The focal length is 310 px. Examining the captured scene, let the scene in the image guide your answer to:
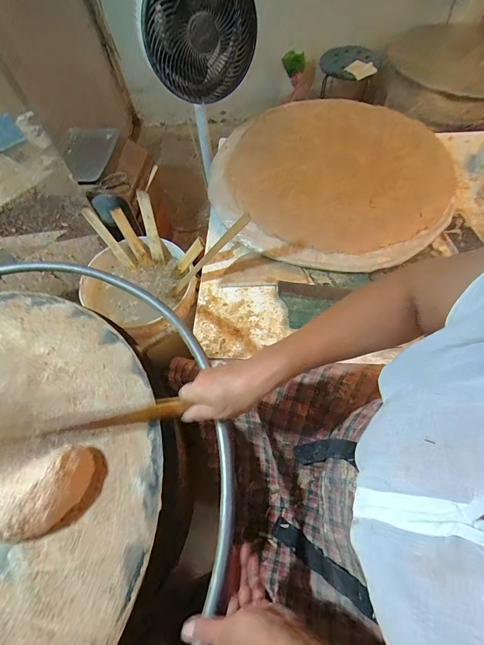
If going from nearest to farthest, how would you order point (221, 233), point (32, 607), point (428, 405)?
point (428, 405)
point (32, 607)
point (221, 233)

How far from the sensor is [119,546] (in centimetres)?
38.3

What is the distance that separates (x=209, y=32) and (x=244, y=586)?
3.838ft

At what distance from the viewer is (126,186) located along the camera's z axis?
3.666 ft

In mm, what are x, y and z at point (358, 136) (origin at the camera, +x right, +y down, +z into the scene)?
(341, -543, 917)

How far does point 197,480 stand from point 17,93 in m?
1.61

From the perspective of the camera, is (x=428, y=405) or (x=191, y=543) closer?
(x=428, y=405)

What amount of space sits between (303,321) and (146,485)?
17.99 inches

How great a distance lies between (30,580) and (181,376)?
1.212 feet

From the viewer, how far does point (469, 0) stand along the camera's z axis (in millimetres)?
1354

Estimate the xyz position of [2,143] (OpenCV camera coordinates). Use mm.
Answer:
(-528, -396, 693)

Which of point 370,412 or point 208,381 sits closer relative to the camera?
point 208,381

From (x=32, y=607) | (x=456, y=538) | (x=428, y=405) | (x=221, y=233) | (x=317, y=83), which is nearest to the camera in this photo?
(x=456, y=538)

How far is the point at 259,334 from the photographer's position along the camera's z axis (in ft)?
2.38

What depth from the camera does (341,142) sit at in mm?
925

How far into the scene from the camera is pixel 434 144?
3.055 feet

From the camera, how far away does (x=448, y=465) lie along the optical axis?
23.4 centimetres

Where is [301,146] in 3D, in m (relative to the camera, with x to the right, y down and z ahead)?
(0.178, -0.524, 0.934)

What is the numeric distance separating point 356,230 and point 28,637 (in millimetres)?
921

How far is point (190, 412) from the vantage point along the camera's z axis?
40.7cm

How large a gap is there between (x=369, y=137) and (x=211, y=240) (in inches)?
21.52

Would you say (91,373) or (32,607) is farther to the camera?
(91,373)

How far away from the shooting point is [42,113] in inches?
54.58
